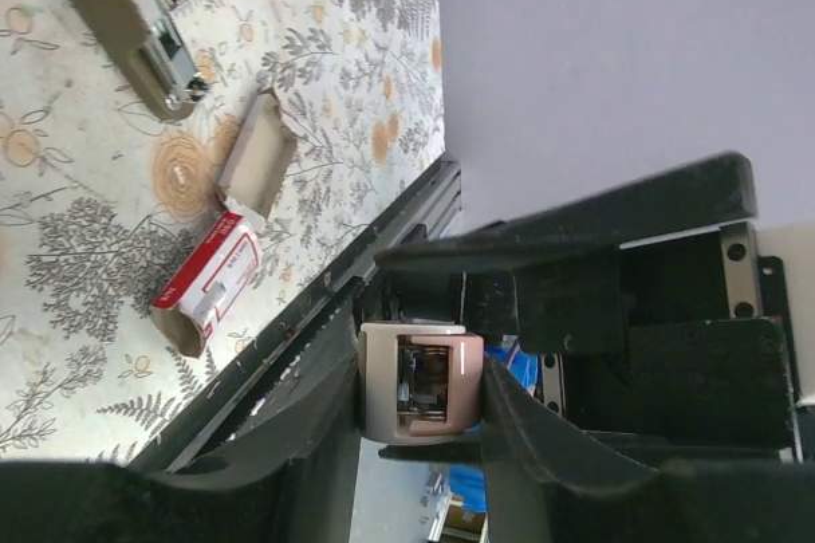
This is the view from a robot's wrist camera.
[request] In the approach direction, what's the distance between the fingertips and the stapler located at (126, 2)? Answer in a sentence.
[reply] In the gripper's forward direction, the gap from the tips to the stapler located at (126, 2) measures 0.120 meters.
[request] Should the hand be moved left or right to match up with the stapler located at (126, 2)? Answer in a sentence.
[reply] In this image, the stapler located at (126, 2) sits on the gripper's left.
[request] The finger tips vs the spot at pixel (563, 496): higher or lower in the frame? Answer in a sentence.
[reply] The finger tips are higher in the frame.
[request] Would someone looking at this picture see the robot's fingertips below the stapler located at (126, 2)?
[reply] Yes.
